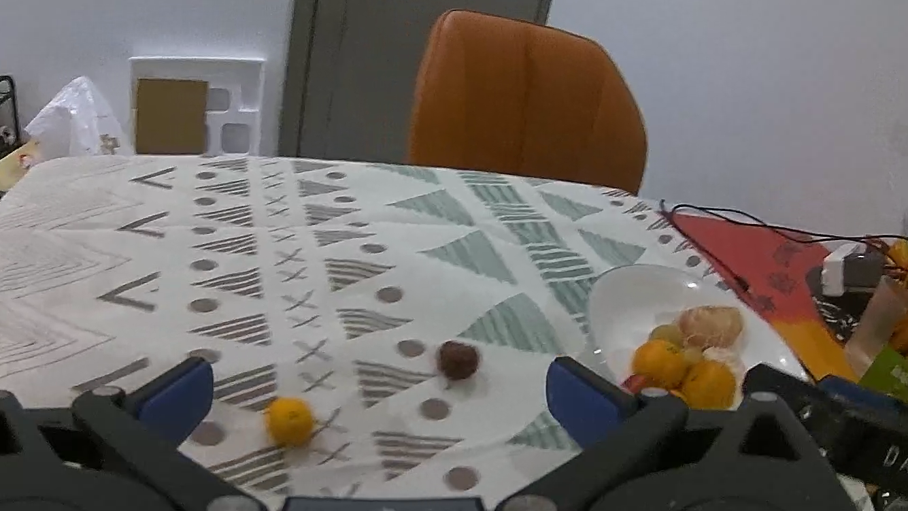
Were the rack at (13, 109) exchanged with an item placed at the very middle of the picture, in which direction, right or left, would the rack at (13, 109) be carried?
right
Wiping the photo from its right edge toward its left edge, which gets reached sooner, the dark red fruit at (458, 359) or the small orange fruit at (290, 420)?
the dark red fruit
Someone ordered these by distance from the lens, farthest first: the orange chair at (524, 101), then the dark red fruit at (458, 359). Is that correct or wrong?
correct
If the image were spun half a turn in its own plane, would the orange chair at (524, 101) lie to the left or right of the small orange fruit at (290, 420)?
left
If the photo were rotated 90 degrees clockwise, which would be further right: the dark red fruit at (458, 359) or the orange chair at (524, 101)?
the orange chair
